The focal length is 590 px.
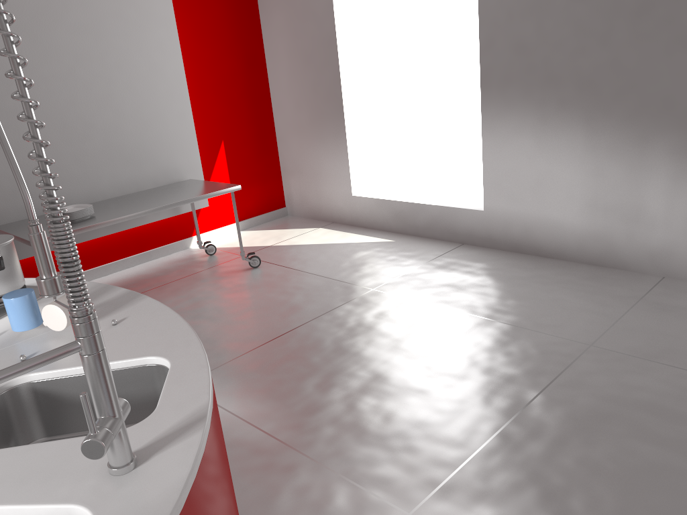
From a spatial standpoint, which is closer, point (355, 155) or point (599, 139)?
point (599, 139)

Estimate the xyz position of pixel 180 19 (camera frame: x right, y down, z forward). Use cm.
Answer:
(-140, -205, 512)

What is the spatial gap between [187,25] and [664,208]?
404 cm

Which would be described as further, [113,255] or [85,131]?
[113,255]

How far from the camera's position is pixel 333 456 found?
242 cm

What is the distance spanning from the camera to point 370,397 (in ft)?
9.19

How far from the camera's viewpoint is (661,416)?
245cm

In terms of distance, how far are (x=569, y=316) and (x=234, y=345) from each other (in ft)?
6.35

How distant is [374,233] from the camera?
17.6 ft

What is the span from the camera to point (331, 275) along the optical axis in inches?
175

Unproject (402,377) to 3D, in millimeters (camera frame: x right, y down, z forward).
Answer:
(291, 596, 2944)

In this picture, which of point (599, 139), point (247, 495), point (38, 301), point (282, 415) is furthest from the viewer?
point (599, 139)

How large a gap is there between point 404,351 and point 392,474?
0.99 meters

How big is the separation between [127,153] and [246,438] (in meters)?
2.91

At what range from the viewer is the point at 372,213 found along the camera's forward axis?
5420 mm

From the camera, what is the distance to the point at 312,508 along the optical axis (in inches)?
84.6

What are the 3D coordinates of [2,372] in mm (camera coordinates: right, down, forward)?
(-508, 171, 885)

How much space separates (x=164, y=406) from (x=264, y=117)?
499cm

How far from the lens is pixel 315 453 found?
2448 millimetres

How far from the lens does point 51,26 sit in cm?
413

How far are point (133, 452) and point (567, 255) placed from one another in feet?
12.2

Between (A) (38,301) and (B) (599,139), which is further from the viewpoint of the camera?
(B) (599,139)

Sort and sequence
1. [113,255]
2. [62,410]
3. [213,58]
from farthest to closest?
[213,58] → [113,255] → [62,410]
